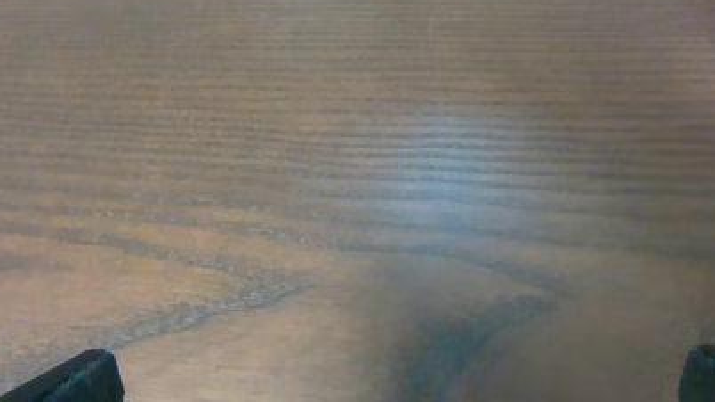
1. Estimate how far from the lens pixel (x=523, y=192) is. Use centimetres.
20.3 centimetres
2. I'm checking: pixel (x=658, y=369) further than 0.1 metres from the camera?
yes
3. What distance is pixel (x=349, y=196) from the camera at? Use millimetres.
211 millimetres
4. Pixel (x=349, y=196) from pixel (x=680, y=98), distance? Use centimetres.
13.2 centimetres
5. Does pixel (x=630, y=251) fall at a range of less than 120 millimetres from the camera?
no
